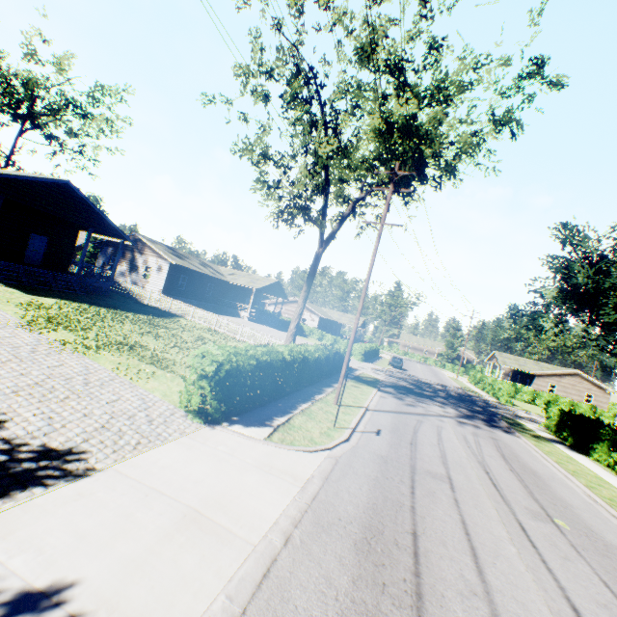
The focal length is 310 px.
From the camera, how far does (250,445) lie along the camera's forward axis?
26.9 ft

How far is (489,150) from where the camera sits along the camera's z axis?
19391 mm

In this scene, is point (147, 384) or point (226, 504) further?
point (147, 384)

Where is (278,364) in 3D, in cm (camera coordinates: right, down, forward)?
(-120, 224, 1223)

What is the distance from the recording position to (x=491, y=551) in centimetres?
643

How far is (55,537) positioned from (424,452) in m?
10.9

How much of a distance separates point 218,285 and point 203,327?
17.4 m

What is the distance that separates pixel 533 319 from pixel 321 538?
16515 millimetres

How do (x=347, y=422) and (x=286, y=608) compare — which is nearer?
(x=286, y=608)

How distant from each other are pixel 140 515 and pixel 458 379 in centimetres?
5692

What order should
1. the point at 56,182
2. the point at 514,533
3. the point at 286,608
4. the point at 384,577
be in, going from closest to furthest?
the point at 286,608 → the point at 384,577 → the point at 514,533 → the point at 56,182

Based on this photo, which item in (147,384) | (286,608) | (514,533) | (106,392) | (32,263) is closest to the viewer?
(286,608)

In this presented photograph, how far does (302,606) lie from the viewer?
161 inches

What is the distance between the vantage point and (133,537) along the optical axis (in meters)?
4.41

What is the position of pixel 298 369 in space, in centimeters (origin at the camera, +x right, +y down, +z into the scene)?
(-51, 306, 1540)

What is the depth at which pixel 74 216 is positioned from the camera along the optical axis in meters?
19.9

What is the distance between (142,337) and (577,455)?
985 inches

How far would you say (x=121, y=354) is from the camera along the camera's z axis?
11898 mm

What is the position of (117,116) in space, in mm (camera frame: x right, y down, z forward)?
(-21614, -21723, 34844)

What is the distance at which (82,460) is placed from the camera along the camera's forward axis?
19.2 feet

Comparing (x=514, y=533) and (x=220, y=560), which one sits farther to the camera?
(x=514, y=533)

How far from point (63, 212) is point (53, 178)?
2.14m

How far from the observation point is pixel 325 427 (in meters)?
11.1
